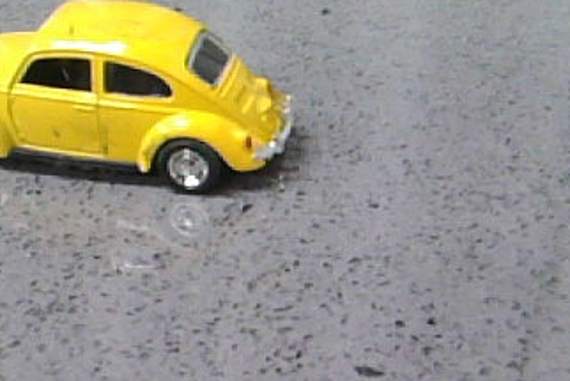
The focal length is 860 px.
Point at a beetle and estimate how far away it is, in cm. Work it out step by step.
Location: (105, 93)
Edge pixels: (97, 162), (116, 0)
Size in the image = sqrt((116 - 97)^2 + (162 - 0)^2) = 163 px
Real size ≈ 4.7 cm
Depth = focal length * real size / size in the image = 860 * 4.7 / 163 = 24.8 cm
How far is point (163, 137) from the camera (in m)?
0.236
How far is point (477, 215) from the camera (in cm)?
23.8
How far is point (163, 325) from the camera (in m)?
0.202
